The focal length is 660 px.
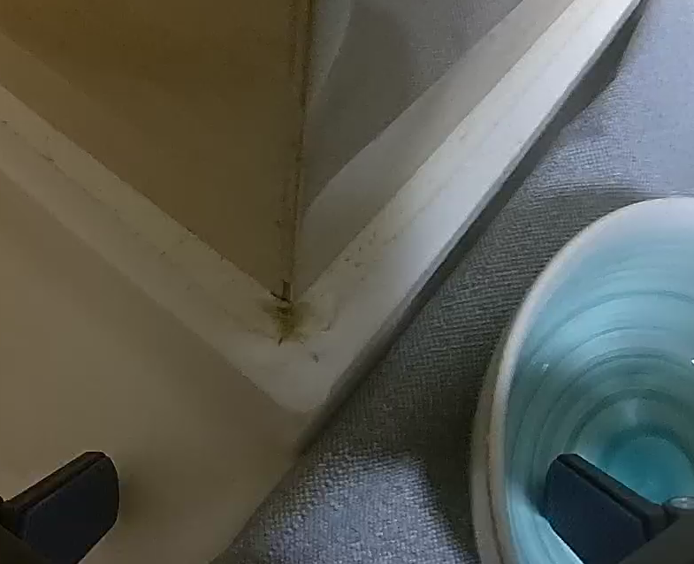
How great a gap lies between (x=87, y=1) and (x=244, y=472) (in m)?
0.109

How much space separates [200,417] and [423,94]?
93 mm

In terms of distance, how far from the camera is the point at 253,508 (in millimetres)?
144

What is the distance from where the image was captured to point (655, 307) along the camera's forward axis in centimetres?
15.4

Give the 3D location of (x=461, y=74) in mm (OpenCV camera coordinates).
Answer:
(20, -36, 110)

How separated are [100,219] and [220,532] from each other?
7.6 cm

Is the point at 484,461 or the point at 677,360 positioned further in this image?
the point at 677,360

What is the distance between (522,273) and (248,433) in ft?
0.260

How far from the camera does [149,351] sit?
5.94 inches

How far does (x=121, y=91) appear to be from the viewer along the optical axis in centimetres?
8.8

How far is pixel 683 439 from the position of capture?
15.9cm

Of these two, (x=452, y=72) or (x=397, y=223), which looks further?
(x=397, y=223)

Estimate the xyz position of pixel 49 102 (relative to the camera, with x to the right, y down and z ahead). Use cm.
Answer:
(-5.6, -3.4, 11.2)

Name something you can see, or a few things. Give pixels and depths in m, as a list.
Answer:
- blue swirl bowl (691, 365): 0.159 m
- grey mat (691, 109): 0.194 m

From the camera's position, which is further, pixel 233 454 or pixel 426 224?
pixel 233 454

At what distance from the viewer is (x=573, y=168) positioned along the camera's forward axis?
0.175m

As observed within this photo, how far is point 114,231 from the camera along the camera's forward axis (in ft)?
0.386

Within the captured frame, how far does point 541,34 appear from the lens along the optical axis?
0.147m
